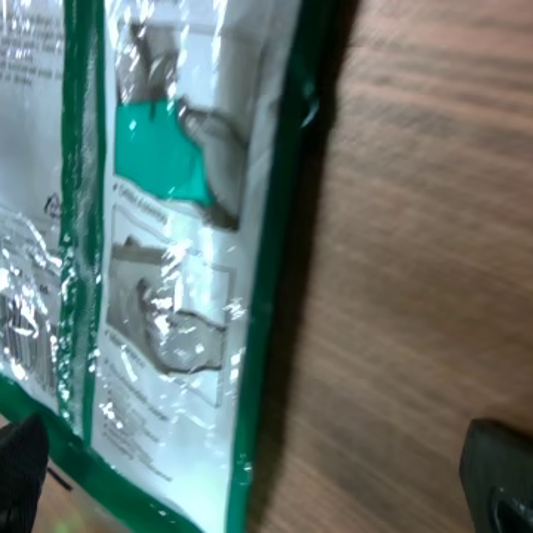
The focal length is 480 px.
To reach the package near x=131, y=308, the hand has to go left.
